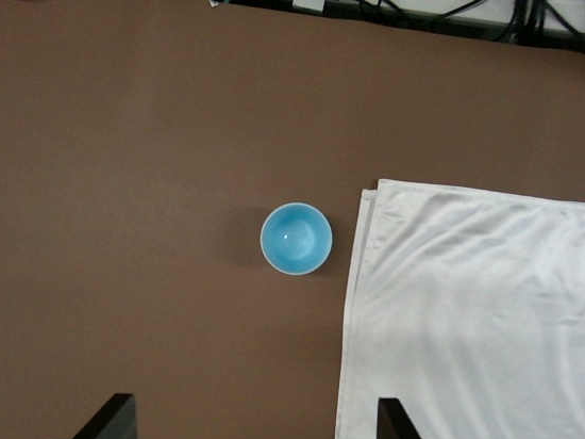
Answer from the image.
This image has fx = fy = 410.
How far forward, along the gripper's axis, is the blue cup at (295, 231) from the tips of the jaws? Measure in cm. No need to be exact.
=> approximately 36 cm
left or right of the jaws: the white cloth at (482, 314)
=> right
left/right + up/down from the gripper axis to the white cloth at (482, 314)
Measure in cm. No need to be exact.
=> 27 cm right, then 4 cm down
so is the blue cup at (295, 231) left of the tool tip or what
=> no
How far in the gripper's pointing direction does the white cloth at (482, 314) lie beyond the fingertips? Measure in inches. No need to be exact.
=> approximately 14 in
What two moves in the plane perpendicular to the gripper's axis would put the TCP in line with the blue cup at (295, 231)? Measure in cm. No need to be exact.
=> 2 cm right, then 7 cm up
